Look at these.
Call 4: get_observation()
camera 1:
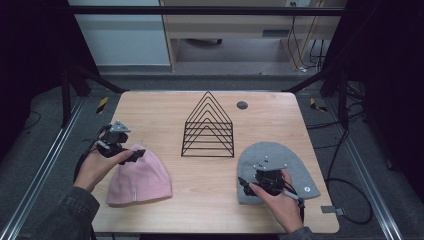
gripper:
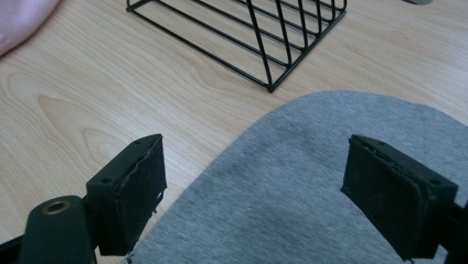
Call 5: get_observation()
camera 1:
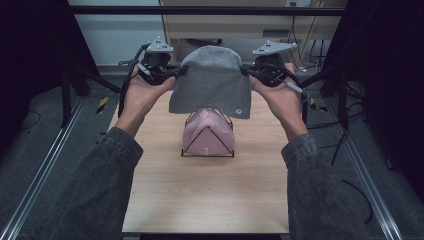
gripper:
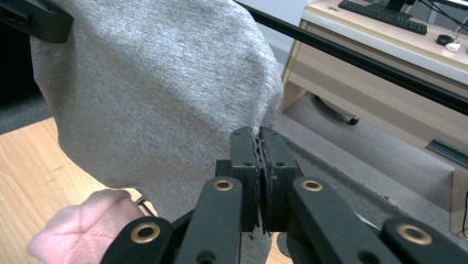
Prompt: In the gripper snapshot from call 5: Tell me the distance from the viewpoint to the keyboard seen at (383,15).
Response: Approx. 1202 mm.

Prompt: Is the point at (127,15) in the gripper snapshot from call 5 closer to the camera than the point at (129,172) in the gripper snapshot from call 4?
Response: No.

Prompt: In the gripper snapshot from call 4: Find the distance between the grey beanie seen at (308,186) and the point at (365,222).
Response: Approx. 39 mm.

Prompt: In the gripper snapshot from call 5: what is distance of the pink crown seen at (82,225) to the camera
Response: Approx. 193 mm.

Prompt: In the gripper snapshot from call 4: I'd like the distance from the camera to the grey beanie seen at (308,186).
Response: Approx. 159 mm.

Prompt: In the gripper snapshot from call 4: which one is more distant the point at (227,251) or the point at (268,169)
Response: The point at (268,169).

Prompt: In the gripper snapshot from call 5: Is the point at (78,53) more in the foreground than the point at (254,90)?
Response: No.

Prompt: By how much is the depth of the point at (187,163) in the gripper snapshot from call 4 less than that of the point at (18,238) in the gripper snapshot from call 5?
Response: 183 mm.

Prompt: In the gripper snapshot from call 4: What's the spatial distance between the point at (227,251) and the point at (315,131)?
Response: Approx. 102 mm.

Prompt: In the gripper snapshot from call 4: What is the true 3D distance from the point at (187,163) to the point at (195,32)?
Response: Approx. 150 mm.

